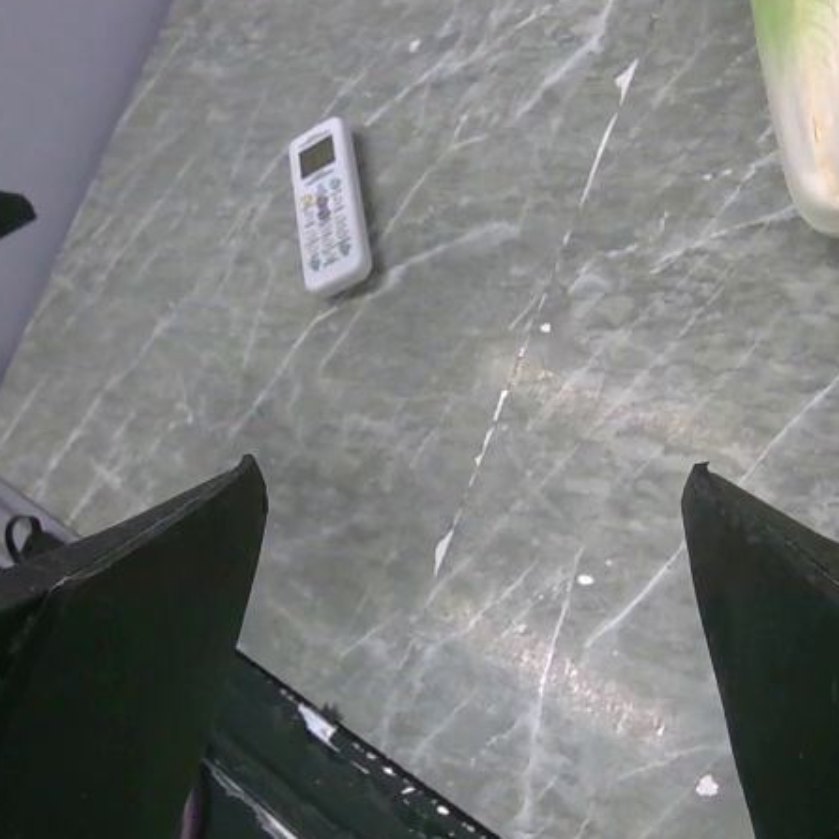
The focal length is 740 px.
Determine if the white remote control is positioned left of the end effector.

Yes.

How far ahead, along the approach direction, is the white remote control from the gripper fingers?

Roughly 300 mm.

